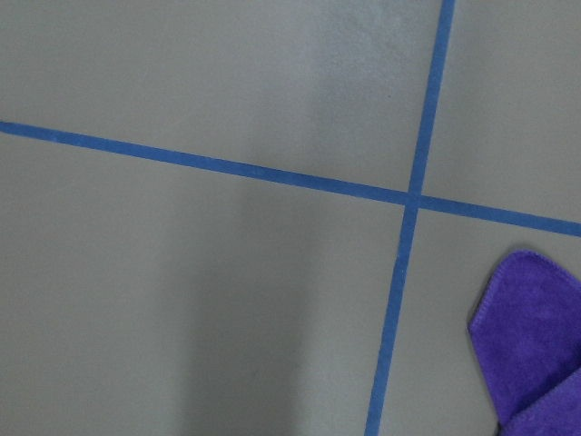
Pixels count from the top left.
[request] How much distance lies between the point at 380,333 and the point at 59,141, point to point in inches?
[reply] 11.6 inches
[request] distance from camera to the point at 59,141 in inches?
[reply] 13.3 inches
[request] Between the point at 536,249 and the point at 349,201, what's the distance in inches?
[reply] 5.6 inches
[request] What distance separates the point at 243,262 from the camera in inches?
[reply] 12.7 inches
